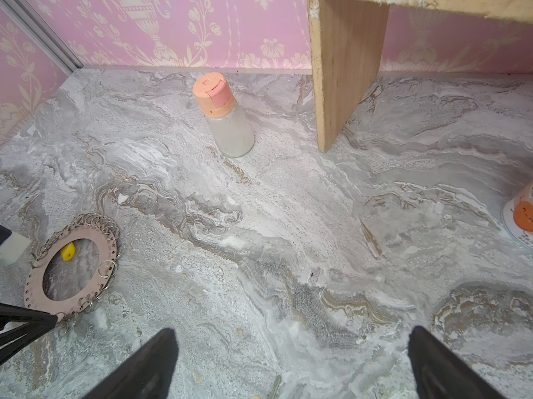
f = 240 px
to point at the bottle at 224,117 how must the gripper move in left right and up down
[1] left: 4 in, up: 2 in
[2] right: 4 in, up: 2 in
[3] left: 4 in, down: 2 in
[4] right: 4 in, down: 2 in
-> 1
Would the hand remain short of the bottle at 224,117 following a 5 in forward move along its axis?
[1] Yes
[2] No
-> 1
